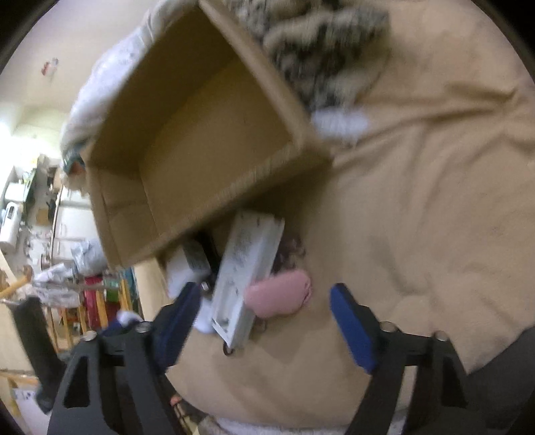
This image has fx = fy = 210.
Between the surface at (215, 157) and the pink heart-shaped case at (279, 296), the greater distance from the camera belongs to the surface at (215, 157).
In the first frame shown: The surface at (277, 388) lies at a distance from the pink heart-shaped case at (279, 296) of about 10.7cm.
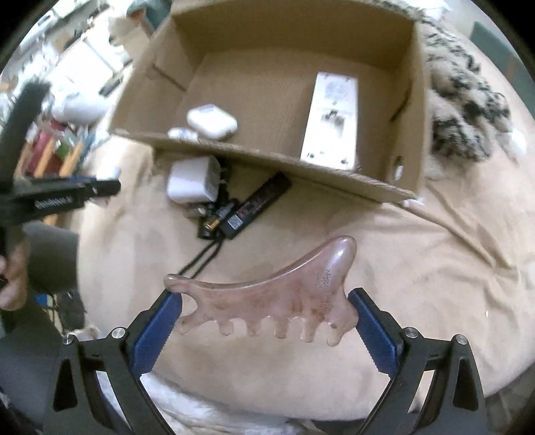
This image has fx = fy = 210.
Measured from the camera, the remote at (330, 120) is 16.6cm away.
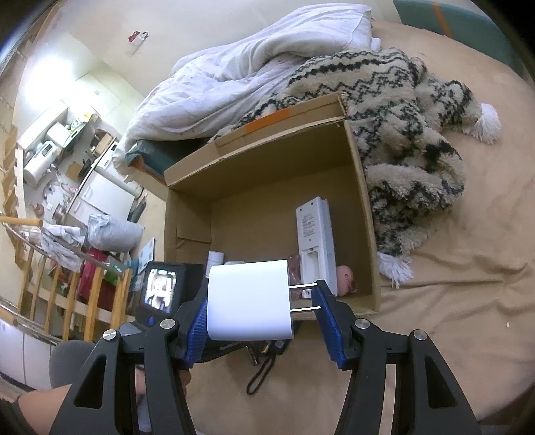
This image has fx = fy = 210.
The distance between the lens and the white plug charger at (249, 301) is 10.1cm.
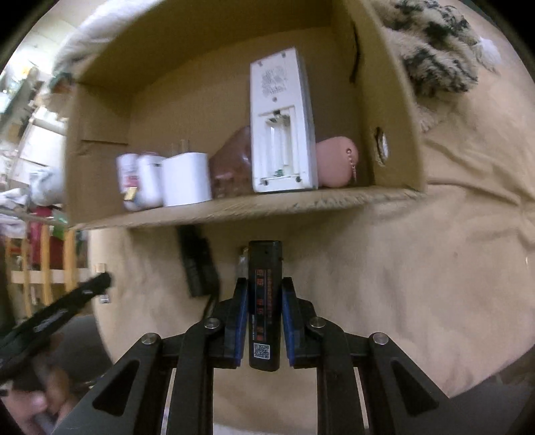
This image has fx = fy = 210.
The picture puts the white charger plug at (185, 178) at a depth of 14.7cm.
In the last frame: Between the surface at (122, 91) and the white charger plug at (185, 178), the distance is 19.2cm.
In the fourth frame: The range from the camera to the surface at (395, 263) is 12.5cm.
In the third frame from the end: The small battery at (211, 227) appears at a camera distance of 19.2cm.
